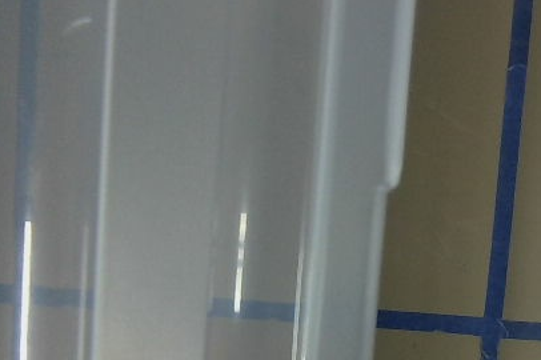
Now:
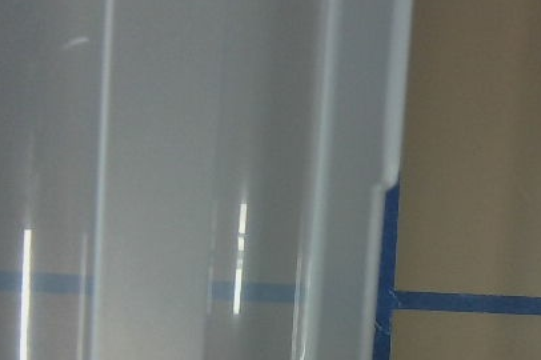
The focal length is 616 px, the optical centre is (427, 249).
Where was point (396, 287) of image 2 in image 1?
[504, 317]
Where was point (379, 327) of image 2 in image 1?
[485, 356]
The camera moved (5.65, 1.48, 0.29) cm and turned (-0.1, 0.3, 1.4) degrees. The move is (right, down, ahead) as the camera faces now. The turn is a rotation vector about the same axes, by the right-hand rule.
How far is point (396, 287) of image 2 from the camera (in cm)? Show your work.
Match in image 1: (504, 317)
Lens distortion: small
With the camera's turn undone = (504, 317) rotated by (0.1, -0.3, -1.4) degrees = (502, 314)
Shift in x = 502 - 396 = 106 px
Pixels from centre = 502 - 427 = 75 px
Depth = (focal length · move right - pixels from centre · move ahead) / shift = (616 · 5.65 - 75 · 0.29) / 106 = (3480.4 - 21.75) / 106 = 3458.65 / 106 = 32.6 cm
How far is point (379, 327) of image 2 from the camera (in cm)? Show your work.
Match in image 1: (485, 356)
Lens distortion: small
With the camera's turn undone = (485, 356) rotated by (0.1, -0.3, -1.4) degrees = (484, 353)
Shift in x = 484 - 379 = 105 px
Pixels from centre = 484 - 427 = 57 px
Depth = (focal length · move right - pixels from centre · move ahead) / shift = (616 · 5.65 - 57 · 0.29) / 105 = (3480.4 - 16.53) / 105 = 3463.87 / 105 = 33.0 cm
